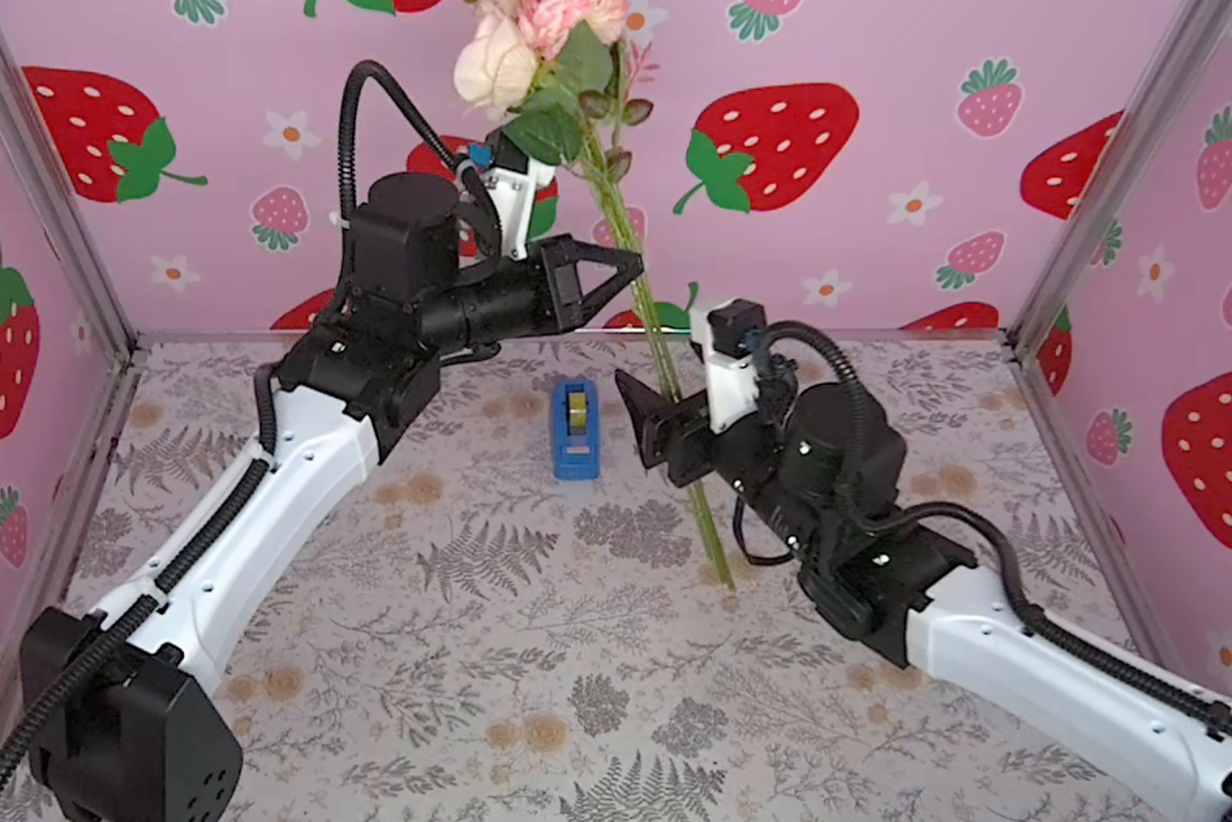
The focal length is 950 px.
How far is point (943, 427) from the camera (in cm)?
114.9
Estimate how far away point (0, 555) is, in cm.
100.1
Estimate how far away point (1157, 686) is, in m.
0.48
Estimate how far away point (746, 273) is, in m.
1.20
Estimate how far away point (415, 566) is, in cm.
101.8
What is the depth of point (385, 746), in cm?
89.9
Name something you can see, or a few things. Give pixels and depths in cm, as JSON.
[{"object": "blue tape dispenser", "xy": [578, 405], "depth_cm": 108.5}]
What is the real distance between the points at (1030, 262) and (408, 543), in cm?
84.0
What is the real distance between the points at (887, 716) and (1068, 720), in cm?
43.2
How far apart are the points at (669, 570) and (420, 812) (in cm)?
35.3
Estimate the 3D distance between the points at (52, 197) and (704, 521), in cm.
80.3
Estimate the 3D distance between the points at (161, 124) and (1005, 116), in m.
0.92
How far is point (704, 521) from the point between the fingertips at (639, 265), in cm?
22.4
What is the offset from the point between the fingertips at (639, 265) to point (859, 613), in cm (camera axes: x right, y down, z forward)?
12.2, 23.7, -12.4
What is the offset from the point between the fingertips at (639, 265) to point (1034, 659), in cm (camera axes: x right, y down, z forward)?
19.1, 24.8, -19.7
